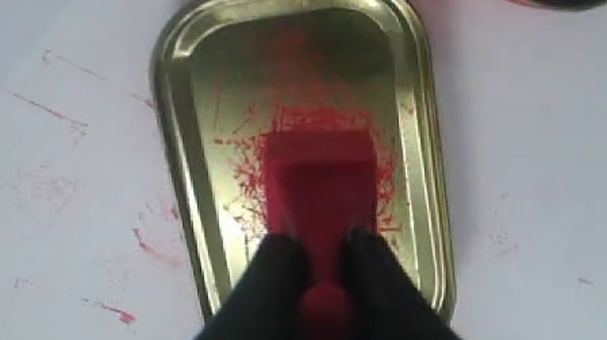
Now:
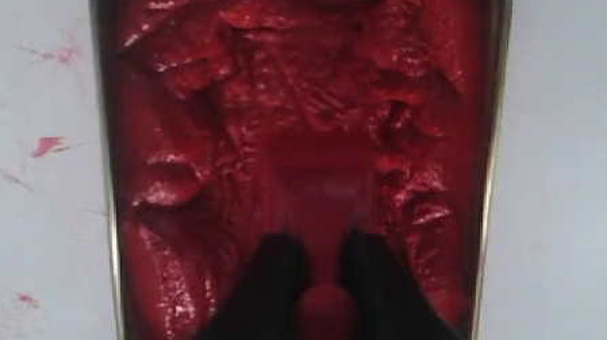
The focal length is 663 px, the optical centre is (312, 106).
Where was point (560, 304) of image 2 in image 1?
out of view
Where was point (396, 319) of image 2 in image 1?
on the gripper
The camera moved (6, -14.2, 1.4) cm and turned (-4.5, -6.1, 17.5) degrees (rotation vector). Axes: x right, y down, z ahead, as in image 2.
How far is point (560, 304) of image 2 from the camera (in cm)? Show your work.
Same point in image 1: out of view, so can't triangulate
Estimated depth: about 18.2 cm
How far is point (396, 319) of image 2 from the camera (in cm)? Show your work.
Same point in image 1: it moves with the camera, so can't triangulate
Estimated depth: about 8.6 cm
